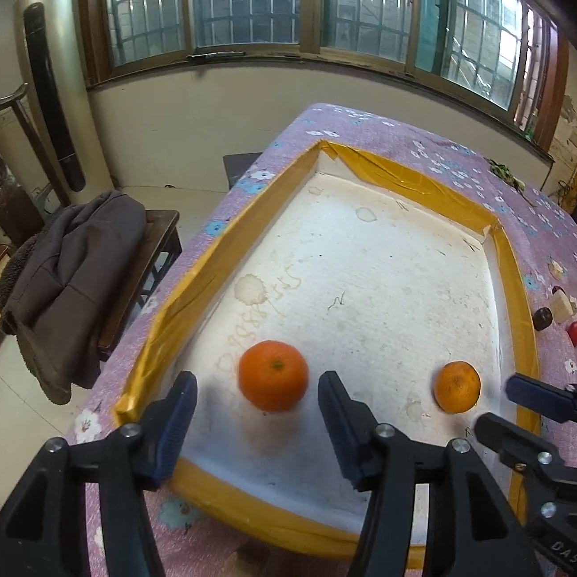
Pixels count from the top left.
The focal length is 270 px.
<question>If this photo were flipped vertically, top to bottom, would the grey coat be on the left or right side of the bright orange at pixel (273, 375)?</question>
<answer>left</answer>
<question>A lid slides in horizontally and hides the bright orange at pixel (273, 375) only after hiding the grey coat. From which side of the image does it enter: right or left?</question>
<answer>left</answer>
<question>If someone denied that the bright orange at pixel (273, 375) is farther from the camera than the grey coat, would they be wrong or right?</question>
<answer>right</answer>
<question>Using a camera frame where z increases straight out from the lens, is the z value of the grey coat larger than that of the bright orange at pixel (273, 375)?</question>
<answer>yes</answer>
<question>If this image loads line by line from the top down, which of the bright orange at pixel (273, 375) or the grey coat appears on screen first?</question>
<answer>the grey coat</answer>
